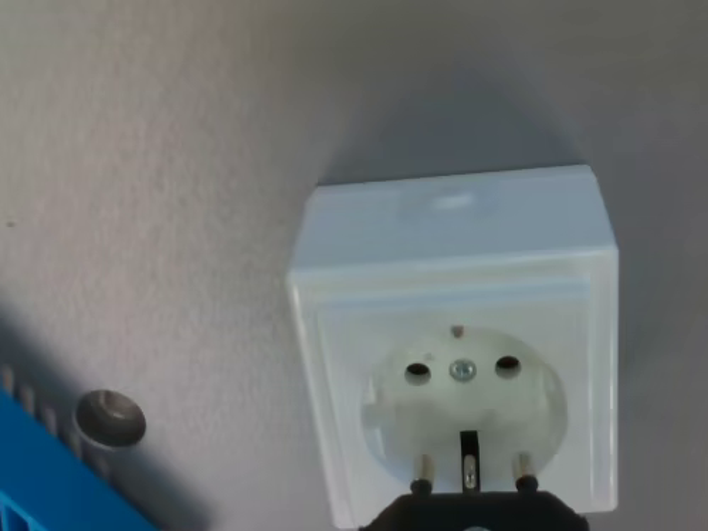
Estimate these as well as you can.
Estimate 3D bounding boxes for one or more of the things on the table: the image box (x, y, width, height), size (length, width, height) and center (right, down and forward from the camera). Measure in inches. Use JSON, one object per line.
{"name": "white power socket", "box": [288, 166, 331, 362], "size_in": [2.3, 2.3, 2.0], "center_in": [0.9, 0.6, 7.3]}

